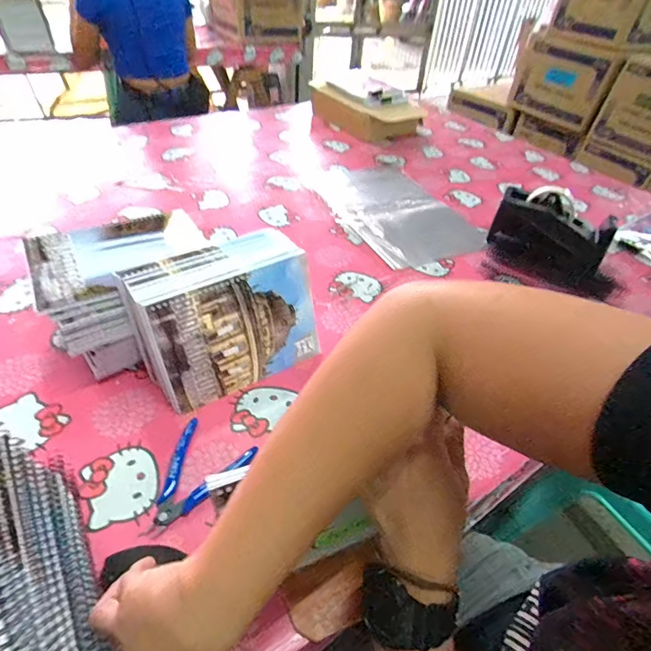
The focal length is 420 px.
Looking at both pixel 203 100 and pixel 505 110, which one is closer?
pixel 203 100

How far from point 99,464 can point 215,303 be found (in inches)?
8.19

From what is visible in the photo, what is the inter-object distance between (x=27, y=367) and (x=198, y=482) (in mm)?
283

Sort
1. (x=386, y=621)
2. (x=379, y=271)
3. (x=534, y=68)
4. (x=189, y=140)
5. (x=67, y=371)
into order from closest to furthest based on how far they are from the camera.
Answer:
(x=386, y=621), (x=67, y=371), (x=379, y=271), (x=189, y=140), (x=534, y=68)

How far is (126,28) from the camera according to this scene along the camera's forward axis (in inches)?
58.91

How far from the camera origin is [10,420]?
46.6 centimetres

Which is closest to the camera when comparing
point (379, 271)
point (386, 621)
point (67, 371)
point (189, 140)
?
point (386, 621)

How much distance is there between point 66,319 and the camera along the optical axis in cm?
43.9

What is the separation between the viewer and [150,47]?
1.56 meters

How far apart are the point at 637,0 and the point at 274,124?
5.387 ft

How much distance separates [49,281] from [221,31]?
2.12 metres

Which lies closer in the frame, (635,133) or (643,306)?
(643,306)

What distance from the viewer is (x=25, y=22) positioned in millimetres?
1563

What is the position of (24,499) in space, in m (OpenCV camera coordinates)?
(-0.216, 0.125, 0.299)

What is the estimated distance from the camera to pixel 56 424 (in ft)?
1.54

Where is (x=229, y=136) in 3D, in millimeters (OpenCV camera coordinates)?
(-260, -513, 1126)

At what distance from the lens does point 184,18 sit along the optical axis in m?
1.55

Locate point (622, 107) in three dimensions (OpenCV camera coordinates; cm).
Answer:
(125.7, -92.0, 175.7)

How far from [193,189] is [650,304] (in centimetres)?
90.9

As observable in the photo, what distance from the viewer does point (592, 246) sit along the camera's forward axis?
75.1cm

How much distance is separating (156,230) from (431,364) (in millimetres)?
445

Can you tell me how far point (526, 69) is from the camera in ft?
6.89

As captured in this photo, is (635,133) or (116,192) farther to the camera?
(635,133)
